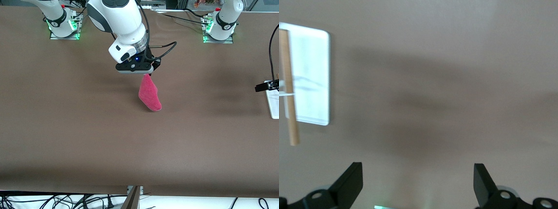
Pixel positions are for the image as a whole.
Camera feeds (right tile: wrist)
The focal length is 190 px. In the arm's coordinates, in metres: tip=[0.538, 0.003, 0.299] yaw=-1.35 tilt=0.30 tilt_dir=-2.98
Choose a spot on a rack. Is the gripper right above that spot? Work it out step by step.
Rack: pixel (313, 75)
Going straight down, the gripper lands at: (428, 74)
Error right in the picture: about -0.273 m
Error up in the picture: about 0.005 m
Picture right, in the arm's axes = (cos(yaw), sin(yaw)) = (cos(-1.35), sin(-1.35)) = (0.219, -0.976)
Picture up, in the arm's axes = (-sin(yaw), cos(yaw)) = (0.976, 0.219)
Move = error right * picture right + error up * picture up = -0.273 * (0.219, -0.976) + 0.005 * (0.976, 0.219) = (-0.055, 0.268) m
Goal = tip + move = (0.538, 0.003) + (-0.055, 0.268) = (0.483, 0.271) m
Length of the move = sqrt((-0.055)^2 + 0.268^2) = 0.274 m
Lined up (within 0.02 m)? 0.274 >= 0.02, so no
